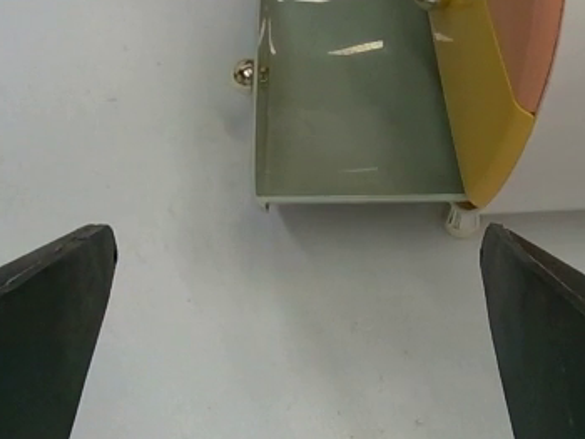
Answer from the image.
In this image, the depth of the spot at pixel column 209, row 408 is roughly 37.5 centimeters.
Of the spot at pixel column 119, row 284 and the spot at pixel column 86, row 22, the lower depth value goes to the spot at pixel column 119, row 284.
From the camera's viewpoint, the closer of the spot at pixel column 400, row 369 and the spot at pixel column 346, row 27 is the spot at pixel column 400, row 369.
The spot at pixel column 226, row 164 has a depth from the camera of 44.5 centimeters.
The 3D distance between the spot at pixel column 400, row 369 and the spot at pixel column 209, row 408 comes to 11.0 centimeters.
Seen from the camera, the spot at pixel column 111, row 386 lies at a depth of 38.0 centimeters.
